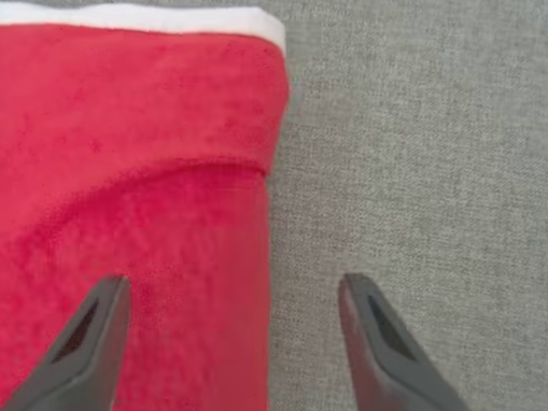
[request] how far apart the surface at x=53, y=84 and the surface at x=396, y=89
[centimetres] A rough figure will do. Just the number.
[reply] 10
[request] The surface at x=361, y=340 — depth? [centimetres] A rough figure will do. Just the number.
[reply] 9
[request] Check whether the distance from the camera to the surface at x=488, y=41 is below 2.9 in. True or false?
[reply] False.
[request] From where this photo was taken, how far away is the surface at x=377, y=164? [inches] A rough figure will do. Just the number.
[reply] 6
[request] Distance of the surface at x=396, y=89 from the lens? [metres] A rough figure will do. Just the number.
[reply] 0.17
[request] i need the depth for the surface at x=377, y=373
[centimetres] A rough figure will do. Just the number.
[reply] 8
